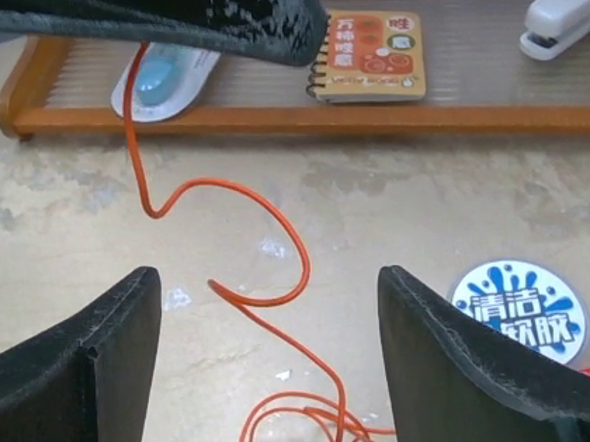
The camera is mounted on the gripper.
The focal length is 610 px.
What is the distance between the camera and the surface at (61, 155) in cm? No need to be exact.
Around 47 cm.

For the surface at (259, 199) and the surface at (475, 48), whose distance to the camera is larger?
It's the surface at (475, 48).

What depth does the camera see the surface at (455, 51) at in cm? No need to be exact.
The depth is 50 cm.

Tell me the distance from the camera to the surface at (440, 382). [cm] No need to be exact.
Around 10 cm.

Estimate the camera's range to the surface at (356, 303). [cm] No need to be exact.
37 cm or so.

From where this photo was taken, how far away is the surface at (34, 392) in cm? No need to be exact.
It's 7 cm away.

